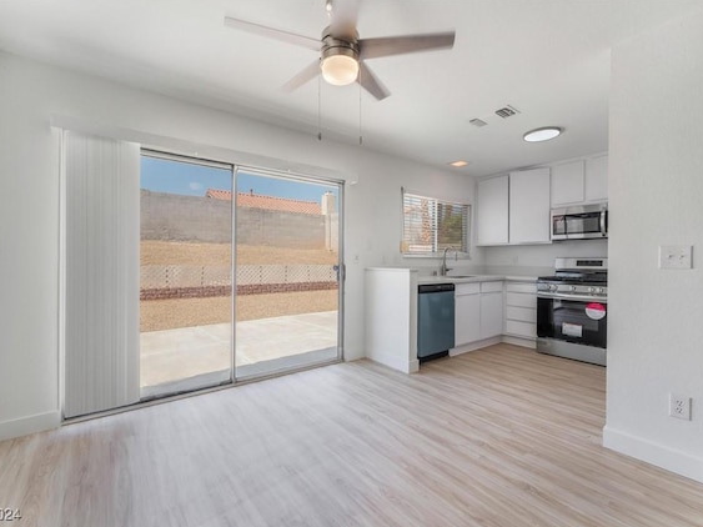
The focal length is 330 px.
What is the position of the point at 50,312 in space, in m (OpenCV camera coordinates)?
(-2.08, 0.34, 2.24)

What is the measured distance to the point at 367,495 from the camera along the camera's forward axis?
162 cm

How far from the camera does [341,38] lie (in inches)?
60.7

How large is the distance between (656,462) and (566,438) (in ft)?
1.40

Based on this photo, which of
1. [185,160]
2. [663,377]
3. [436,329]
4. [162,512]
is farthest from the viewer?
[436,329]

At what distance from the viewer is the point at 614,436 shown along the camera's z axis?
2005 millimetres

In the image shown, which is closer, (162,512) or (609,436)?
(162,512)

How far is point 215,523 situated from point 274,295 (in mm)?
2183

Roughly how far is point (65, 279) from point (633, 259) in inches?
146

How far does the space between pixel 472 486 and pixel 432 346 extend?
6.71 ft

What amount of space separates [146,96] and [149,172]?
0.59 m

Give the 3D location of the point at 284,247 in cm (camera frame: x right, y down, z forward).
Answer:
(-72, -17, 346)

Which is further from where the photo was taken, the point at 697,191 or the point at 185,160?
the point at 185,160

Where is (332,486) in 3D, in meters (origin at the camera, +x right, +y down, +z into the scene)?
(-0.10, 1.15, 1.68)

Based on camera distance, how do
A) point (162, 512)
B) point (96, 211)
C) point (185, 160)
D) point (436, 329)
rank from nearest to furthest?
point (162, 512) → point (96, 211) → point (185, 160) → point (436, 329)

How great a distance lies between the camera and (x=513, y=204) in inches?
189

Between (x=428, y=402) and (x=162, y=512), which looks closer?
(x=162, y=512)

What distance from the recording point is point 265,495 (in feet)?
5.30

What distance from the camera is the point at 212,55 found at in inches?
83.9

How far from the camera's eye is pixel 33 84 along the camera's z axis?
7.14ft

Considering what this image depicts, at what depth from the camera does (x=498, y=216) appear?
4.98 m

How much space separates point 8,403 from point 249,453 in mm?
1623

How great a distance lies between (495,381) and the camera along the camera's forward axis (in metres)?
3.16
